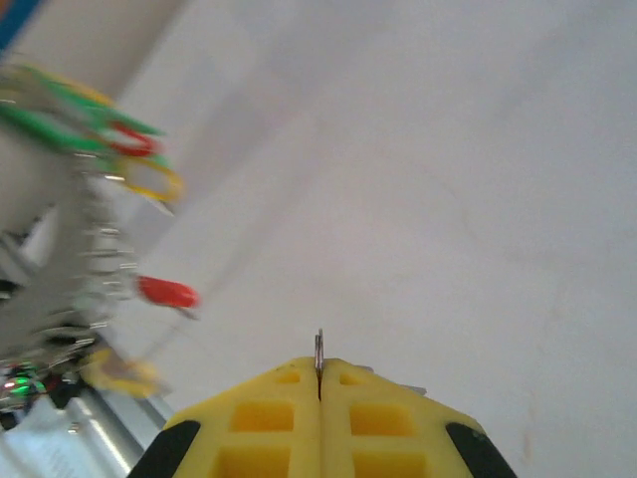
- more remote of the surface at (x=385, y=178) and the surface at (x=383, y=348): surface at (x=385, y=178)
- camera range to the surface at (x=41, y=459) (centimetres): 37.7
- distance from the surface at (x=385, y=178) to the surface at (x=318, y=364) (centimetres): 25.0
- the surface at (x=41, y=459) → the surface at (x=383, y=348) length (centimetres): 36.1
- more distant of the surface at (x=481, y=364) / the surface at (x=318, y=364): surface at (x=481, y=364)
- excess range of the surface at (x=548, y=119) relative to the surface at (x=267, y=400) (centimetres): 20.0
